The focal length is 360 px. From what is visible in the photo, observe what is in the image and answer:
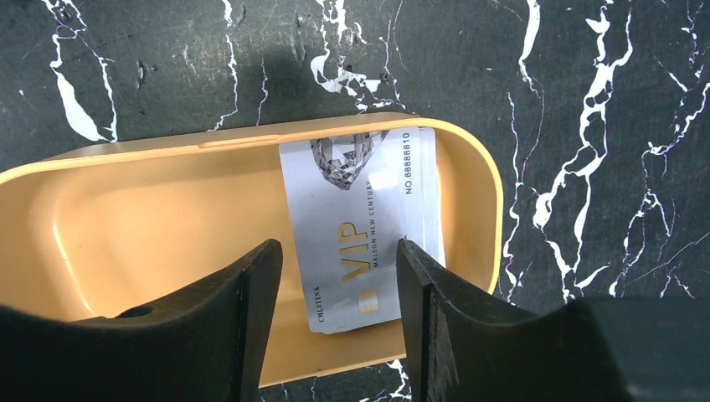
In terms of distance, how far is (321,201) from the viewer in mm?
141

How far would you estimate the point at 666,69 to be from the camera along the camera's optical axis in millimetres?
189

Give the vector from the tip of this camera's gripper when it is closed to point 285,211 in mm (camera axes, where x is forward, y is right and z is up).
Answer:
(17, -24, 15)

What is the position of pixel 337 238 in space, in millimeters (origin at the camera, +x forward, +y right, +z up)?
(148, -7, -14)

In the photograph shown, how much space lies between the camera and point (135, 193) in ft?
0.495

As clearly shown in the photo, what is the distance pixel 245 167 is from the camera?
15.6 centimetres

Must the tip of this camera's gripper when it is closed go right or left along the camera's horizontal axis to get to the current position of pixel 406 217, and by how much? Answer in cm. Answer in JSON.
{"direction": "right", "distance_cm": 2.9}

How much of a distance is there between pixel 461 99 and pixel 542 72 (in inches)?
1.73

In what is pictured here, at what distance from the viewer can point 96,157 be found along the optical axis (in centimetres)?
10.8

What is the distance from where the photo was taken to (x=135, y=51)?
139mm

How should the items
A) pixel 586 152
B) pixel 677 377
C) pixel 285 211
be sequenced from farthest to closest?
1. pixel 586 152
2. pixel 285 211
3. pixel 677 377

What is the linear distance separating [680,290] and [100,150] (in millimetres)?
341

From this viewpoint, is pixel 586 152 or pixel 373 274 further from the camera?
pixel 586 152

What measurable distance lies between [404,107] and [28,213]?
0.158 metres

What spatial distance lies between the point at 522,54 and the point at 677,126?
11.0 centimetres

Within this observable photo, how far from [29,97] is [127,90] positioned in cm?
3.4

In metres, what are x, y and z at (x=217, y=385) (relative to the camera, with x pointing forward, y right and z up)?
(0.075, -0.029, -0.038)

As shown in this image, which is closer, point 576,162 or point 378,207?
point 378,207

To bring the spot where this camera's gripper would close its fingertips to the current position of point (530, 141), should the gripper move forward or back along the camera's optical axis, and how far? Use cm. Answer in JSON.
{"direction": "forward", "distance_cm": 3.7}

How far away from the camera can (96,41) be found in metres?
0.135

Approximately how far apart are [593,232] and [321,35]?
189mm

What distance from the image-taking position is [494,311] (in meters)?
0.072

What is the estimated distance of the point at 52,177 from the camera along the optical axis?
13.6 centimetres

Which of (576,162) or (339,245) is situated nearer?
(339,245)

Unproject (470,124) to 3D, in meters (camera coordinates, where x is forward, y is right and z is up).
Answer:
(0.177, 0.056, 0.039)

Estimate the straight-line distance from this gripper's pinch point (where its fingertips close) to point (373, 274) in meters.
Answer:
0.021

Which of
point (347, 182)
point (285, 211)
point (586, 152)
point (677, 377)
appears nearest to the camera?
point (677, 377)
